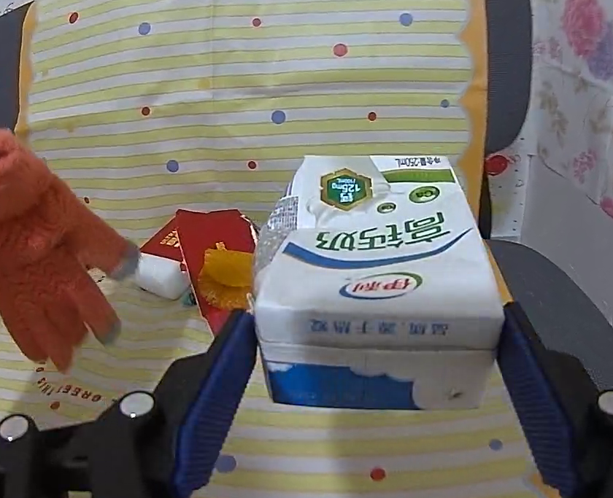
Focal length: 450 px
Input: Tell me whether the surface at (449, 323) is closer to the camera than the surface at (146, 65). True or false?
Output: true
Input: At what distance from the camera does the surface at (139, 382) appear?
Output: 34.2 cm
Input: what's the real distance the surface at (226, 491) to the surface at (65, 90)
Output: 47.4 cm
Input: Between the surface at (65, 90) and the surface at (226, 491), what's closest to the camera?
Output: the surface at (226, 491)
